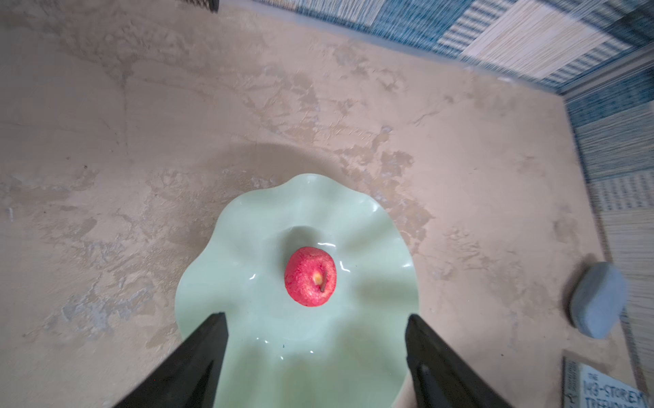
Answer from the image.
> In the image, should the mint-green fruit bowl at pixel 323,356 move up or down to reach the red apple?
Up
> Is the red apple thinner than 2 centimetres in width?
No
